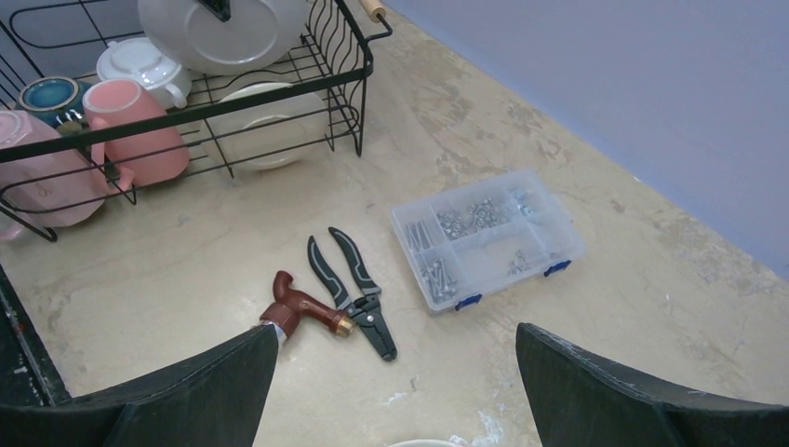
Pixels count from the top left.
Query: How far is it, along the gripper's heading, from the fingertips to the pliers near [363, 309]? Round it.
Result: Something like 19 cm.
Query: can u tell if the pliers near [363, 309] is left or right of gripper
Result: Looks like left.
